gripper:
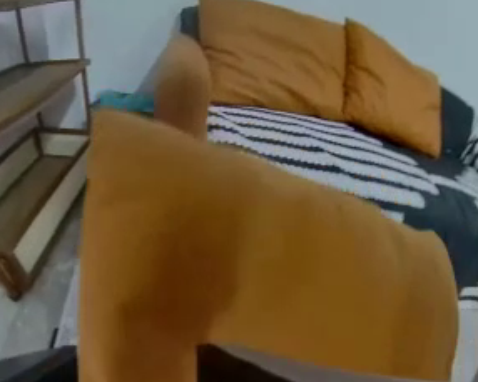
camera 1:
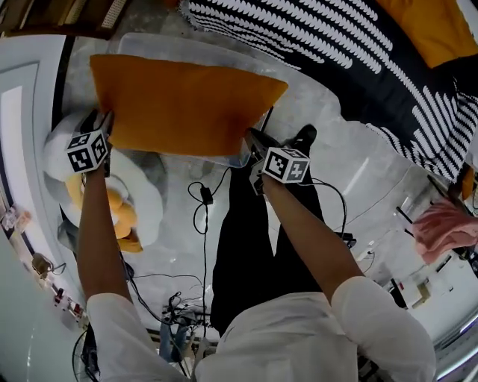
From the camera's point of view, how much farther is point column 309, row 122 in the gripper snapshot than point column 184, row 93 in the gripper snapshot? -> 40.4 cm
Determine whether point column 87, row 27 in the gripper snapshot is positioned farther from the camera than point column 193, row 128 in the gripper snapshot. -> yes
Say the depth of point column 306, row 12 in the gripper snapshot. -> 92.5 cm
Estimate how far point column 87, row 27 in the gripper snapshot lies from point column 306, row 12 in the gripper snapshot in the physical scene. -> 82.3 cm
